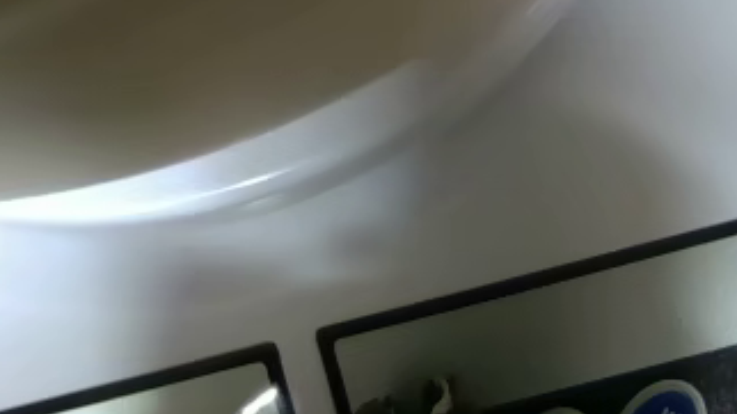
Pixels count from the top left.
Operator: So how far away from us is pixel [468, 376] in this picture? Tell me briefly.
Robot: 9.6 cm from the camera.
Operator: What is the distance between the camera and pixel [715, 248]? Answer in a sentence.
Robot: The depth is 9.2 cm.
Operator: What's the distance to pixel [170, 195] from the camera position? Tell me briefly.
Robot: Estimated at 10.1 cm.
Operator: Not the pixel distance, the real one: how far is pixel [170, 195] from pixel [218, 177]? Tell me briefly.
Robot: About 0.7 cm apart.
